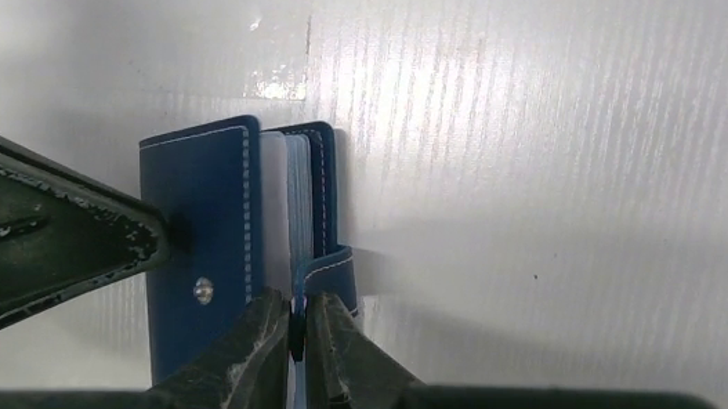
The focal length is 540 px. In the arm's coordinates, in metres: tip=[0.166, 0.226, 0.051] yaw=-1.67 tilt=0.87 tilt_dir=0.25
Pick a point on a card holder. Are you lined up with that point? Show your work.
Card holder: at (202, 172)
Spot straight below the gripper: (348, 282)
Offset right in the picture ~ -0.037 m
Offset up in the picture ~ 0.038 m
Picture right, in the arm's axes = (cos(yaw), sin(yaw)) = (cos(-1.67), sin(-1.67)) = (-0.099, -0.995)
Picture up, in the arm's axes = (-sin(yaw), cos(yaw)) = (0.995, -0.099)
Move = offset right * picture right + offset up * picture up = -0.037 * (-0.099, -0.995) + 0.038 * (0.995, -0.099) = (0.041, 0.033) m
New position = tip + move = (0.166, 0.226) + (0.041, 0.033) = (0.207, 0.259) m
Distance to move = sqrt(0.041**2 + 0.033**2) = 0.053 m
Lined up (within 0.02 m)? 0.053 >= 0.02, so no
